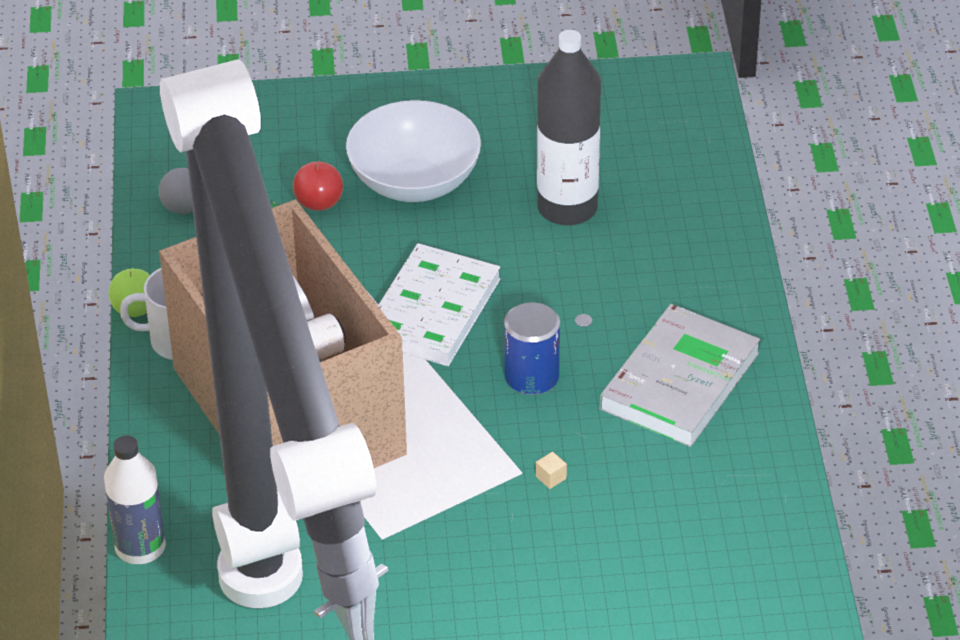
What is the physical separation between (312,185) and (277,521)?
70.1 centimetres

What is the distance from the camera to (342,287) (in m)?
3.669

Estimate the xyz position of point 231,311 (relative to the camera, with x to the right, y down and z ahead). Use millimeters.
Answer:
(-283, -10, 3207)

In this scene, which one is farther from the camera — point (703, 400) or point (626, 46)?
point (626, 46)

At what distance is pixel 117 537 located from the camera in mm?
3569

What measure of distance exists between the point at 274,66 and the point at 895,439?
155.4 centimetres

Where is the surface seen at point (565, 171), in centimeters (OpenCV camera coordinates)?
(12.0, -20.9, 396.2)

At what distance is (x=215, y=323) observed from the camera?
3.227 metres

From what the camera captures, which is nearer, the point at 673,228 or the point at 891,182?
the point at 673,228

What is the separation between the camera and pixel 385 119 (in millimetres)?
4133

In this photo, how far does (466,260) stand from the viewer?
12.952 feet

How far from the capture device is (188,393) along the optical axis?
380.6cm

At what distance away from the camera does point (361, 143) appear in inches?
161.74

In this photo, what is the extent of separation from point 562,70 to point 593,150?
0.487 ft

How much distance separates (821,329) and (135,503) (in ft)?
6.454

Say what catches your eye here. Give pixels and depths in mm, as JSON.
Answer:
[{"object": "ball", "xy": [176, 191], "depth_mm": 4014}, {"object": "bowl", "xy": [413, 150], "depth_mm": 4144}]

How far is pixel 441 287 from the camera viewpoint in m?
3.909
